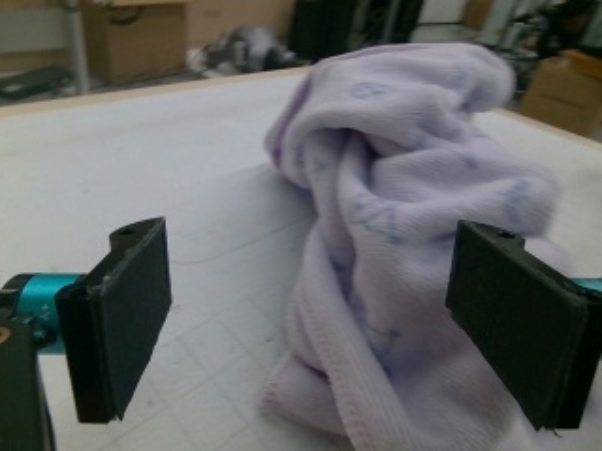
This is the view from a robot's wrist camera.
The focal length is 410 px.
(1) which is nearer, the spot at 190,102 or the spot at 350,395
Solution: the spot at 350,395
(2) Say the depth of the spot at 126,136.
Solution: 31.1 centimetres
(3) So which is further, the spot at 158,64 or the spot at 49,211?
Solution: the spot at 158,64
